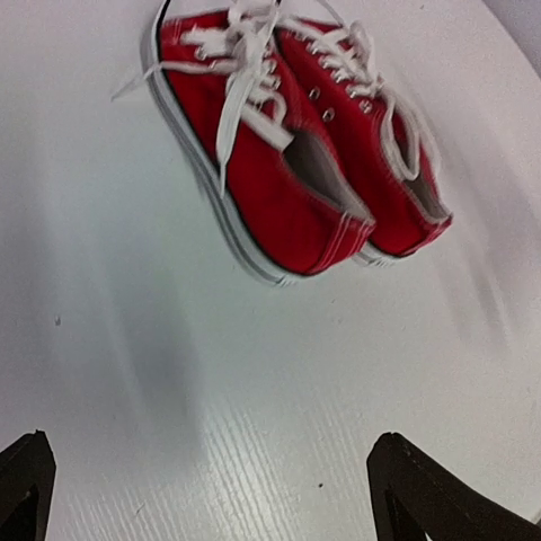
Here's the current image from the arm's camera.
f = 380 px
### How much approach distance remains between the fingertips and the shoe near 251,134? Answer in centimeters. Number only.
15.8

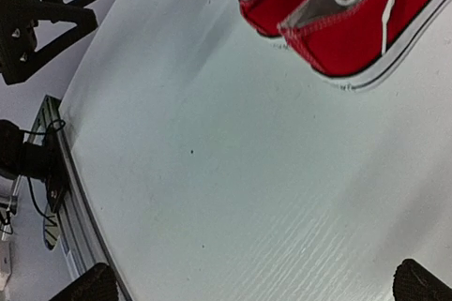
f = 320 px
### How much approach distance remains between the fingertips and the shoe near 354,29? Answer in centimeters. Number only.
12.9

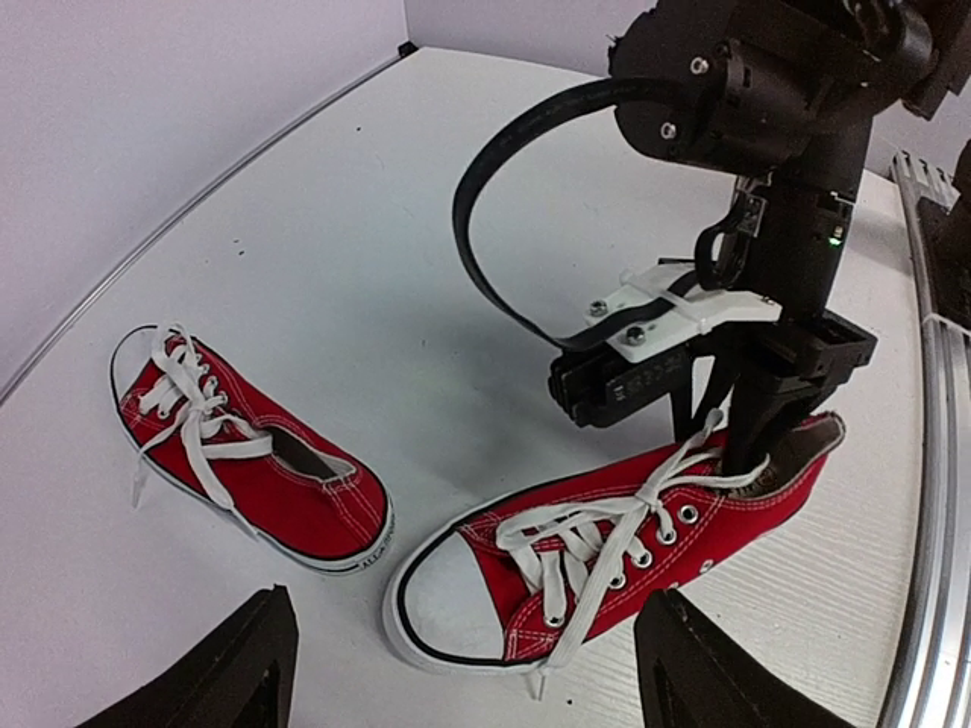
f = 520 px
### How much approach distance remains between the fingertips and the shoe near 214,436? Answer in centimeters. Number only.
15.1

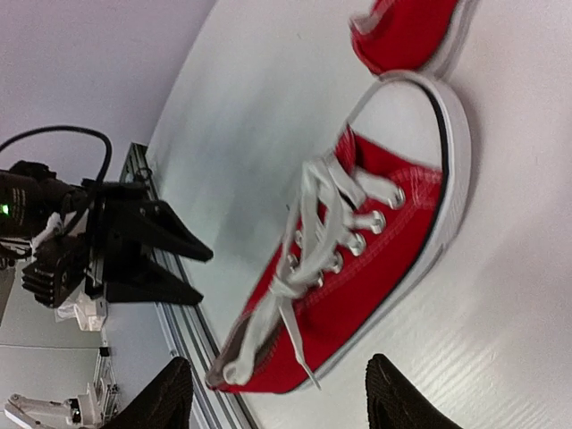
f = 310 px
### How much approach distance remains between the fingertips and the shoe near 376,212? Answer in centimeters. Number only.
7.7

